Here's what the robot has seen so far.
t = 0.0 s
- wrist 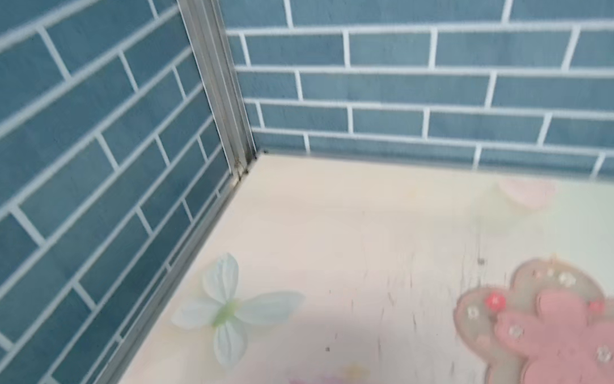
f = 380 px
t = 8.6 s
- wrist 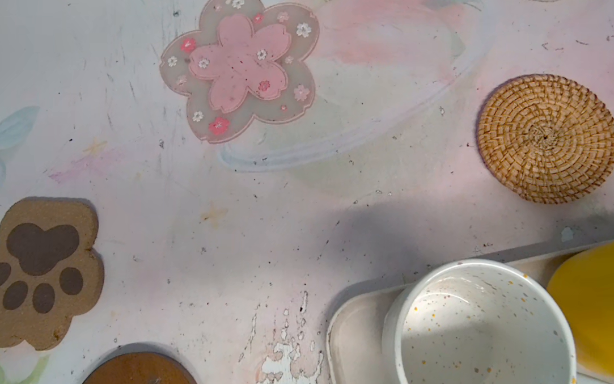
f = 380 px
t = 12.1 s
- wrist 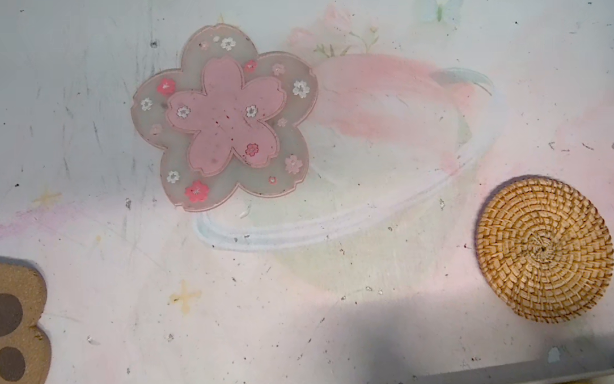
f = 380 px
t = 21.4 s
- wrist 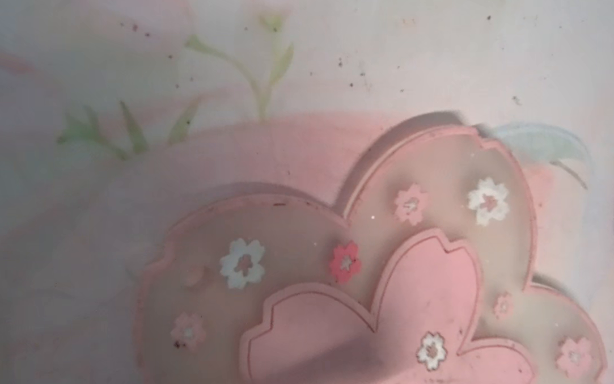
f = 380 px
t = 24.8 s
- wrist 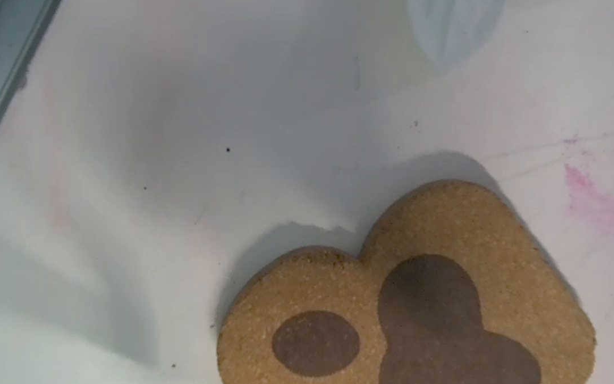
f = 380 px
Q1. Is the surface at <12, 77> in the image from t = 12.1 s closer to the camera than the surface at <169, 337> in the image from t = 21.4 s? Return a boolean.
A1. False

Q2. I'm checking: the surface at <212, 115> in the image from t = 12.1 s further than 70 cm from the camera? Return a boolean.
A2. False

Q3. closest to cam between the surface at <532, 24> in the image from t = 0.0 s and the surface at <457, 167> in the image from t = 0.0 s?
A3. The surface at <532, 24> in the image from t = 0.0 s.

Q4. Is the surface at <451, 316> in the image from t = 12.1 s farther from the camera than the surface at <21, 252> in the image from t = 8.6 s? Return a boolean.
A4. False

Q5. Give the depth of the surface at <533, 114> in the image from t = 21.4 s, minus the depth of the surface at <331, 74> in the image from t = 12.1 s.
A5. -21.4 cm.

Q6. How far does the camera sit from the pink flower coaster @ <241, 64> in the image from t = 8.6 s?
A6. 36.7 cm.

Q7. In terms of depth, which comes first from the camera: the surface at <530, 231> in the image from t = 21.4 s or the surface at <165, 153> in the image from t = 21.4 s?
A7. The surface at <165, 153> in the image from t = 21.4 s.

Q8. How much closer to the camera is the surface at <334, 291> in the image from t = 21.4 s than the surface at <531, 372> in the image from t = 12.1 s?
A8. 17.5 cm.

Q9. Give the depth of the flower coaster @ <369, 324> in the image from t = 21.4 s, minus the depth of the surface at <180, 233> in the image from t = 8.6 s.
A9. -22.1 cm.

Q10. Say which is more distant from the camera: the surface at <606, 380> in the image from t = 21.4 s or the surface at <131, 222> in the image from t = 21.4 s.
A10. The surface at <606, 380> in the image from t = 21.4 s.

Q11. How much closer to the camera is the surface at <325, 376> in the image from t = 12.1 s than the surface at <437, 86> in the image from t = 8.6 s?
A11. 6.2 cm.

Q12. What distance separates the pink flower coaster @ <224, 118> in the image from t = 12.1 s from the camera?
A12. 32.3 cm.

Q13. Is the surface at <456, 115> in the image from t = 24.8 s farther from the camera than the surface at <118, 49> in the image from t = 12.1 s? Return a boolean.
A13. False

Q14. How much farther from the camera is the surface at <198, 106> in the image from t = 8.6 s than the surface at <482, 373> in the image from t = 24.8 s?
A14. 23.5 cm.

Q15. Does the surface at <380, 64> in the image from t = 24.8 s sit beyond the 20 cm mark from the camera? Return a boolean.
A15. False

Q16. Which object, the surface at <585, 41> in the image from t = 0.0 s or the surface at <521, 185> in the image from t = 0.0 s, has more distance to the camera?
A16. The surface at <521, 185> in the image from t = 0.0 s.

